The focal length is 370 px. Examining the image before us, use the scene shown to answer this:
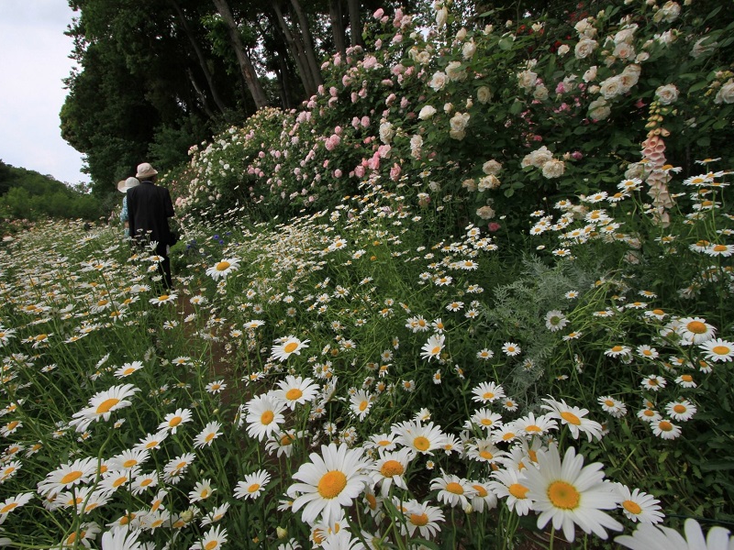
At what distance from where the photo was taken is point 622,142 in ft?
8.06

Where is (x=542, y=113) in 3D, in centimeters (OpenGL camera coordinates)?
(133, 122, -282)

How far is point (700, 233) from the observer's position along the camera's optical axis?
6.27 ft

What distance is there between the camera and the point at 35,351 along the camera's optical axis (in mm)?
2568

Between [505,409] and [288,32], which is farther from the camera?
[288,32]

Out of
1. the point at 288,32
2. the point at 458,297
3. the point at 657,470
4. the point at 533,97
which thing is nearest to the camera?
the point at 657,470

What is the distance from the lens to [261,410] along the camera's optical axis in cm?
97

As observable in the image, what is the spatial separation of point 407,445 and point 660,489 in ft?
3.64

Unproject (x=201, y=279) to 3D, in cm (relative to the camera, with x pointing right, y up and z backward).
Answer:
(-193, -5, -428)

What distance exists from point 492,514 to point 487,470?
43cm

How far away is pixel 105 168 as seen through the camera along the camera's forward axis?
19267 millimetres

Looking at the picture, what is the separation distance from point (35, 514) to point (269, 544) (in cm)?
126

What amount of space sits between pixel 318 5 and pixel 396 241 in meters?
12.4

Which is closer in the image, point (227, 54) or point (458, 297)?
point (458, 297)

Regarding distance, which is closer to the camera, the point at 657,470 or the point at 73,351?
the point at 657,470

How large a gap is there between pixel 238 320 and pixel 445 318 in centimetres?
145

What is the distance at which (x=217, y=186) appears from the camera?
6.95 meters

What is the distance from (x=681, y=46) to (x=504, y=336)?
8.08 feet

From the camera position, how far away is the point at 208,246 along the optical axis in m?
5.08

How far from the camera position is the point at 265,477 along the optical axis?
3.62 ft

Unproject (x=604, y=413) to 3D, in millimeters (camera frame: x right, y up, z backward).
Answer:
(949, -556, -1498)

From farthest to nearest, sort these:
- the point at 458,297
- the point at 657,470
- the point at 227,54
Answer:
the point at 227,54 > the point at 458,297 > the point at 657,470

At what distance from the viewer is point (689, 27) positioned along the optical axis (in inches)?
102
